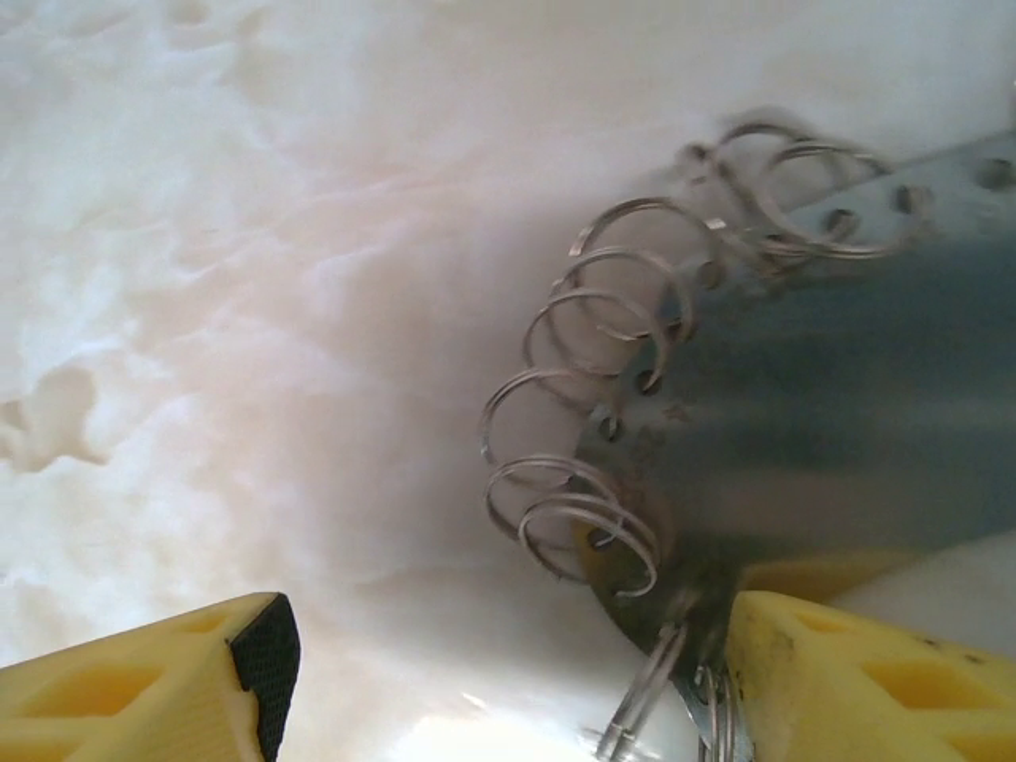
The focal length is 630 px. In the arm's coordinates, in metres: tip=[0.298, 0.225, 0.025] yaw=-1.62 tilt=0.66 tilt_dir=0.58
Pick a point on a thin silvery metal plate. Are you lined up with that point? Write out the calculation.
Thin silvery metal plate: pixel (823, 440)
Spot straight below the gripper: (548, 598)
Offset right in the picture ≈ 0.044 m
Offset up in the picture ≈ 0.027 m
Picture right, in the arm's axes = (cos(yaw), sin(yaw)) = (cos(-1.62), sin(-1.62)) = (-0.049, -0.999)
Picture up, in the arm's axes = (-sin(yaw), cos(yaw)) = (0.999, -0.049)
Move = offset right × picture right + offset up × picture up = 0.044 × (-0.049, -0.999) + 0.027 × (0.999, -0.049) = (0.025, -0.045) m
Goal = tip + move = (0.298, 0.225) + (0.025, -0.045) = (0.323, 0.180) m
Distance to move = √(0.025² + (-0.045)²) = 0.051 m
Lined up (within 0.02 m)? 0.051 ≥ 0.02, so no
